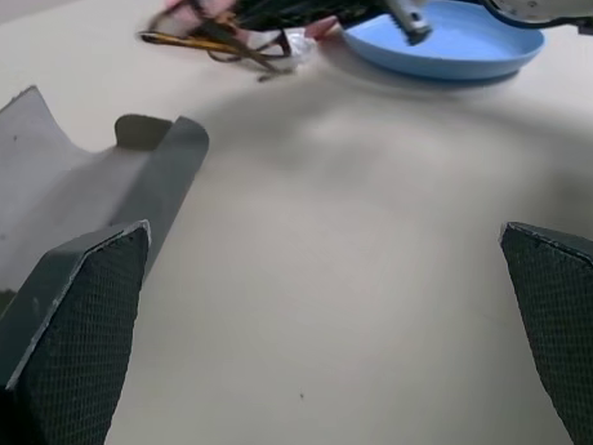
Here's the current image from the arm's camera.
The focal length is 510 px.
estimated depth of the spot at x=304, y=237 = 26.8 cm.
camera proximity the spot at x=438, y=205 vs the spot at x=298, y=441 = The spot at x=298, y=441.
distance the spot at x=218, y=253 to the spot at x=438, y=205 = 13.1 cm.
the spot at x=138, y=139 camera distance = 31.4 cm.
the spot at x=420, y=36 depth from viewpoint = 29.5 cm.
